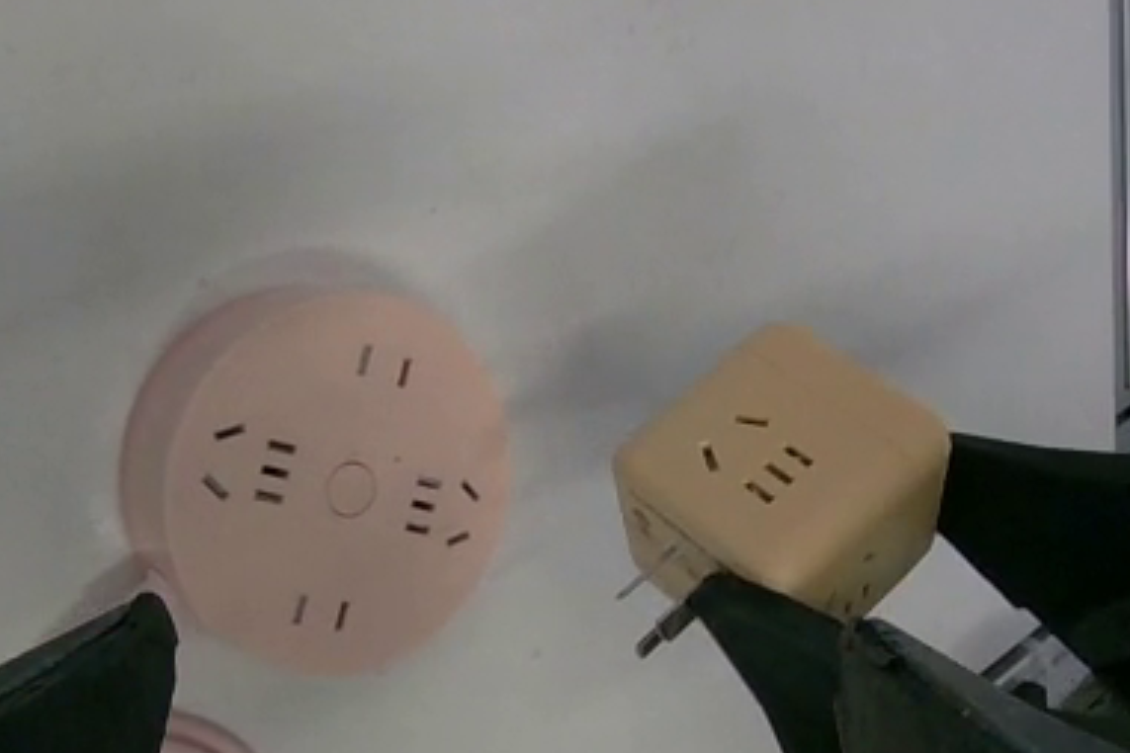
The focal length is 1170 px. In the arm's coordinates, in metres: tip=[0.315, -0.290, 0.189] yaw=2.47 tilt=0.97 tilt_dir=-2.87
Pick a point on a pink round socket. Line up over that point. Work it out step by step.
Pink round socket: at (318, 463)
Where the gripper would land: (58, 487)
Gap right in the picture ≈ 0.055 m
Gap up in the picture ≈ 0.004 m
Picture right, in the arm's axes = (cos(yaw), sin(yaw)) = (cos(2.47), sin(2.47)) = (-0.783, 0.622)
Picture up, in the arm's axes = (-sin(yaw), cos(yaw)) = (-0.622, -0.783)
Move = gap right * picture right + gap up * picture up = 0.055 * (-0.783, 0.622) + 0.004 * (-0.622, -0.783) = (-0.046, 0.031) m
Goal = tip + move = (0.315, -0.290) + (-0.046, 0.031) = (0.269, -0.259) m
Length of the move = sqrt((-0.046)^2 + 0.031^2) = 0.055 m
Lined up already (within 0.02 m)? 0.055 >= 0.02, so no
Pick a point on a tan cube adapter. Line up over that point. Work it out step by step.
Tan cube adapter: at (793, 475)
Where the gripper would land: (58, 487)
Gap right in the picture ≈ 0.114 m
Gap up in the picture ≈ 0.008 m
Picture right, in the arm's axes = (cos(yaw), sin(yaw)) = (cos(2.47), sin(2.47)) = (-0.783, 0.622)
Picture up, in the arm's axes = (-sin(yaw), cos(yaw)) = (-0.622, -0.783)
Move = gap right * picture right + gap up * picture up = 0.114 * (-0.783, 0.622) + 0.008 * (-0.622, -0.783) = (-0.094, 0.065) m
Goal = tip + move = (0.315, -0.290) + (-0.094, 0.065) = (0.221, -0.225) m
Length of the move = sqrt((-0.094)^2 + 0.065^2) = 0.114 m
Lined up already (within 0.02 m)? 0.114 >= 0.02, so no
